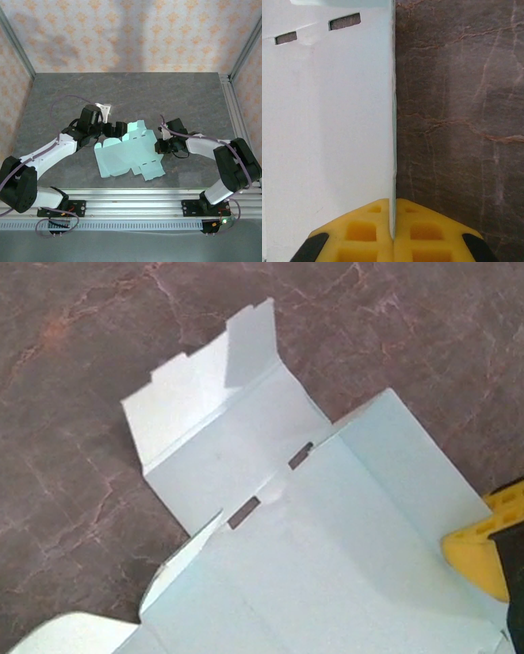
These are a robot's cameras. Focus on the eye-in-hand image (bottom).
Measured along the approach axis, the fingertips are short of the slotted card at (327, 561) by 0.13 metres.
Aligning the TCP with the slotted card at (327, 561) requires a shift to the right.
